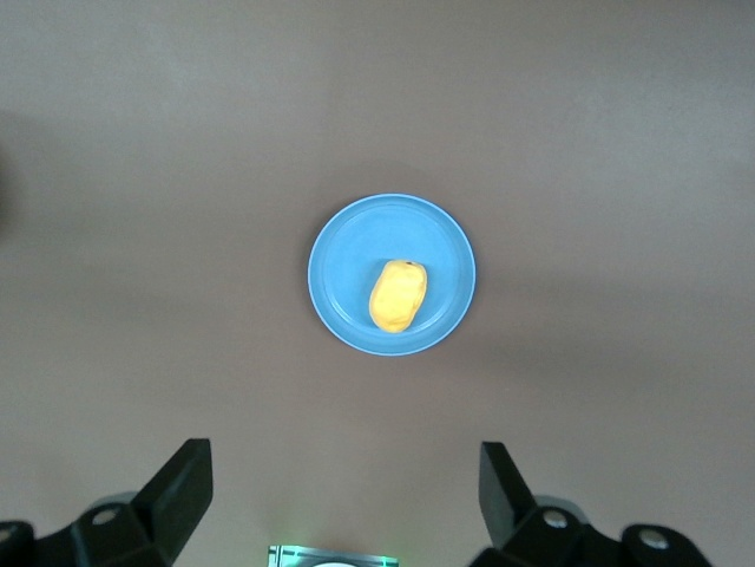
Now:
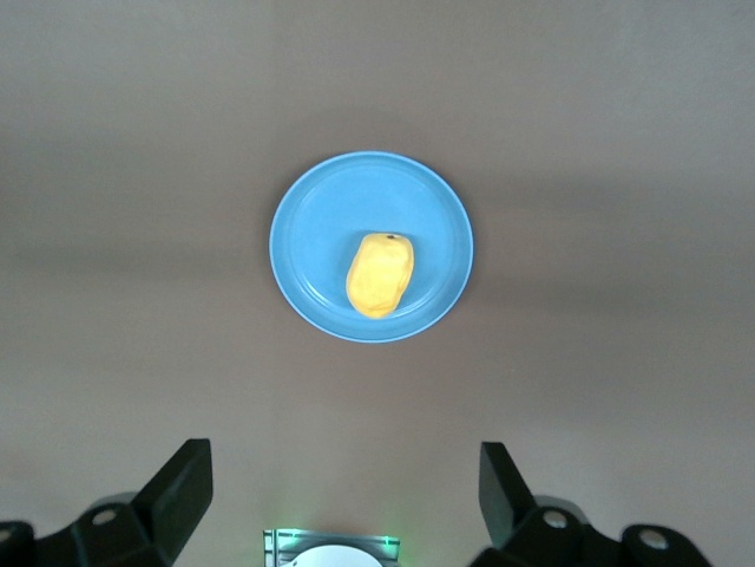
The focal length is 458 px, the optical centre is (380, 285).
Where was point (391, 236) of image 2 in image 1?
[409, 262]
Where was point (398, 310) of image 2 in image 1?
[411, 327]
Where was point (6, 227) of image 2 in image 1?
[85, 243]
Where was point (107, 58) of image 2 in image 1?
[195, 113]
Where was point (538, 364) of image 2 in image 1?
[528, 383]
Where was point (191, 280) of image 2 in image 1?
[235, 295]
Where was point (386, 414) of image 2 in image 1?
[394, 426]
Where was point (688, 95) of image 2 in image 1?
[640, 164]
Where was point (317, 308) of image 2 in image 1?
[342, 324]
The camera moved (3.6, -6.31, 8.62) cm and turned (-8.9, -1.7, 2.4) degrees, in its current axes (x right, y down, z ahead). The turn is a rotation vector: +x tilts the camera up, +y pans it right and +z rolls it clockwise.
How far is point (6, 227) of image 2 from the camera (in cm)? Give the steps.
Match in image 1: (85, 243)
Lens distortion: small
Without the rotation = (85, 243) rotated by (8.9, 1.7, -2.4) degrees = (94, 183)
Disparity in x = 94 − 6 = 88 px
Pixels from centre = 94 − 380 = -286 px
Depth = (focal length × move right − pixels from centre × move ahead) ÷ disparity = (458 × 3.6 − (-286) × 8.62) ÷ 88 = (1648.8 − (-2465.32)) ÷ 88 = 4114.12 ÷ 88 = 46.8 cm
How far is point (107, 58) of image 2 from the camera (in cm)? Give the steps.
Match in image 1: (195, 113)
Lens distortion: small
Without the rotation = (195, 113) rotated by (8.9, 1.7, -2.4) degrees = (189, 37)
Disparity in x = 189 − 107 = 82 px
Pixels from centre = 189 − 380 = -191 px
Depth = (focal length × move right − pixels from centre × move ahead) ÷ disparity = (458 × 3.6 − (-191) × 8.62) ÷ 82 = (1648.8 − (-1646.42)) ÷ 82 = 3295.22 ÷ 82 = 40.2 cm
